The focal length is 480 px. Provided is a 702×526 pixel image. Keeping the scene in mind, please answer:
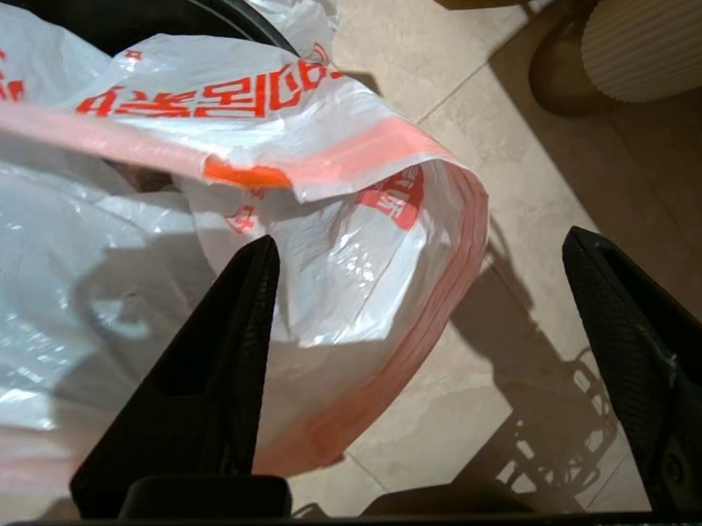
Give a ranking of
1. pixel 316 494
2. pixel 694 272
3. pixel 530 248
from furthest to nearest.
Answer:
1. pixel 694 272
2. pixel 530 248
3. pixel 316 494

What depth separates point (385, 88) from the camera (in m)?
0.597

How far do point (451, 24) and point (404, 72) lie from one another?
0.315ft

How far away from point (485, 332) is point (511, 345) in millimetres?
47

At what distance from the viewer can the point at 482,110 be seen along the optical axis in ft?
2.099

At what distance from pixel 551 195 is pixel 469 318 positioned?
0.713ft

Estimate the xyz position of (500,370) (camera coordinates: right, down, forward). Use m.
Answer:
(0.207, 0.150, 0.657)

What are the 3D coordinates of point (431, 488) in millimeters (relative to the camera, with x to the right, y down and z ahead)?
(106, 298, 627)

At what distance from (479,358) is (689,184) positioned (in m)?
0.472

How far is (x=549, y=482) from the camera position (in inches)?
26.97

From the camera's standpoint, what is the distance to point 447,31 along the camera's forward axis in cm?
62.0

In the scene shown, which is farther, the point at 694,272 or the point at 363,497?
the point at 694,272

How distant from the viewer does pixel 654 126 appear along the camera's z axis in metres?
0.733

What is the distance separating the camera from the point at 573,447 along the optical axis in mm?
699

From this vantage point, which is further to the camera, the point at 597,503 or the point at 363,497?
the point at 597,503

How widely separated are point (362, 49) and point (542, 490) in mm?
654

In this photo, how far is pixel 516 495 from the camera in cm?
66.8

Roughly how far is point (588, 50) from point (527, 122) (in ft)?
0.410

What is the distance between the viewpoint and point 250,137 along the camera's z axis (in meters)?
0.195

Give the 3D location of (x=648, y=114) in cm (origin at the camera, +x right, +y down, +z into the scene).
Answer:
(46.4, -23.2, 72.8)

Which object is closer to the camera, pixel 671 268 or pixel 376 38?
pixel 376 38

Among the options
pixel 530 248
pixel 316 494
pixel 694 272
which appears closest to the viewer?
pixel 316 494

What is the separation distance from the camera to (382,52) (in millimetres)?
595
